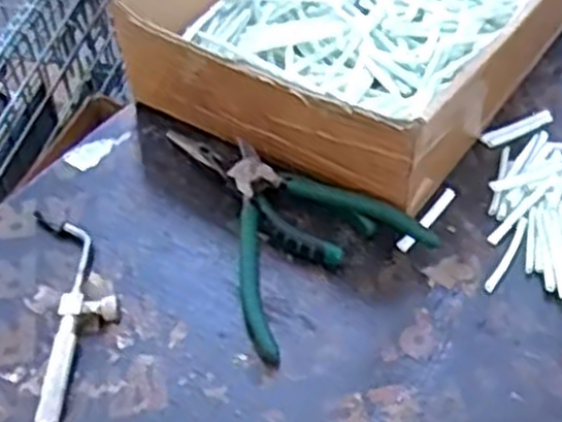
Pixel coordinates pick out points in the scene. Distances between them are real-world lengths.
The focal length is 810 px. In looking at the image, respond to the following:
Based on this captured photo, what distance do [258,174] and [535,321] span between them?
7.61 inches

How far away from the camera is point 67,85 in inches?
45.05

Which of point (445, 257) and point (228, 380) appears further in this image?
point (445, 257)

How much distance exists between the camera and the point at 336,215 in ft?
1.744

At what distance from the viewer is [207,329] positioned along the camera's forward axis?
18.74 inches

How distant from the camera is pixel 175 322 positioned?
482mm

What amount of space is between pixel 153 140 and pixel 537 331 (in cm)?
29.0

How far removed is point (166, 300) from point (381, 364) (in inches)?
5.25

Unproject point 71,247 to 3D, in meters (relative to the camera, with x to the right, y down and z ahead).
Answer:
(-0.127, 0.022, 0.514)

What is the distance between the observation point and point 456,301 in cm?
48.4

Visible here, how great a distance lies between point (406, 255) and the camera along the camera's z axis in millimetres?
508

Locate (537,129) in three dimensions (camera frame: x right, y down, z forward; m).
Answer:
(0.188, -0.060, 0.578)

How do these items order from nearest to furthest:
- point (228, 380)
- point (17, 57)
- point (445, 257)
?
point (228, 380)
point (445, 257)
point (17, 57)

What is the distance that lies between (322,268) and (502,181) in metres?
0.140

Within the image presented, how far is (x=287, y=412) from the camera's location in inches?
17.29

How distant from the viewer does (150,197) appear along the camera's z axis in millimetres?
546

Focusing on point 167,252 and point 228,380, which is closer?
point 228,380

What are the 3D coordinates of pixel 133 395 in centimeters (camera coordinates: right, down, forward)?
(-7.8, 9.9, 44.8)

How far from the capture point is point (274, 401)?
17.51 inches

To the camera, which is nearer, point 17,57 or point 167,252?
point 167,252

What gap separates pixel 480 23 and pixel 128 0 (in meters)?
0.257

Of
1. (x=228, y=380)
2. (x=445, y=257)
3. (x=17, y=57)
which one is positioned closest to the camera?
(x=228, y=380)

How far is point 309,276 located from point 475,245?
0.108 metres
